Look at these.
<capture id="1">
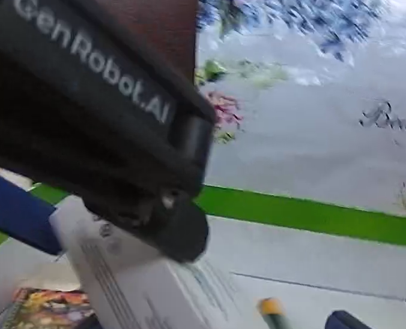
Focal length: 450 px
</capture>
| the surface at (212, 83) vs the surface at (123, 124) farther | The surface at (212, 83) |
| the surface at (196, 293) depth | 0.117 metres |
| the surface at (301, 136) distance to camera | 0.391 metres |
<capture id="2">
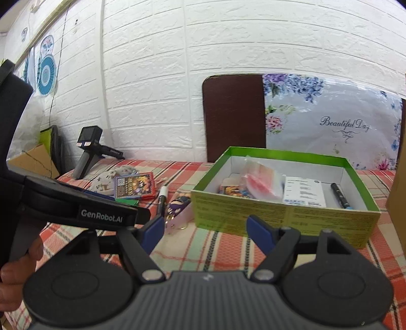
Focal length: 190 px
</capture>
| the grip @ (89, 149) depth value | 0.499 metres |
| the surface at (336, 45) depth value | 0.325 metres |
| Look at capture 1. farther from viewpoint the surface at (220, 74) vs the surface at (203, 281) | The surface at (220, 74) |
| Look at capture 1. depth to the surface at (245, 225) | 0.307 metres |
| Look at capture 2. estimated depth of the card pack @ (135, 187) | 0.362 metres |
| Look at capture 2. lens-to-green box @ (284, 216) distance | 0.214 metres |
